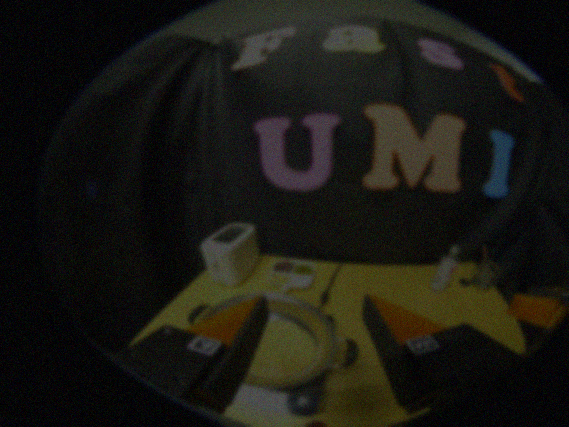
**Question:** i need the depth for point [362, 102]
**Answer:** 0.448 m

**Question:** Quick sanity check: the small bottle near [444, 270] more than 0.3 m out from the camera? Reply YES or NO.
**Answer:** YES

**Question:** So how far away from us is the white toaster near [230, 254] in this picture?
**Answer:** 0.512 m

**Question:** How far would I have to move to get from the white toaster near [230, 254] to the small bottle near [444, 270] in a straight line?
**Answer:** 0.626 m

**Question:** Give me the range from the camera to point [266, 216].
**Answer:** 0.690 m

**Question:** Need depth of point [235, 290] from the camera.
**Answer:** 0.535 m

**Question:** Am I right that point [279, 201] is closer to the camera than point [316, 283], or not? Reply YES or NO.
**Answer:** NO

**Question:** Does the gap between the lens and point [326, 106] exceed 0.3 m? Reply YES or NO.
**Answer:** YES

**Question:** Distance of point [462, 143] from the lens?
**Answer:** 0.361 m

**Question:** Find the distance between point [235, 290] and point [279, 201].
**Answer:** 0.368 m

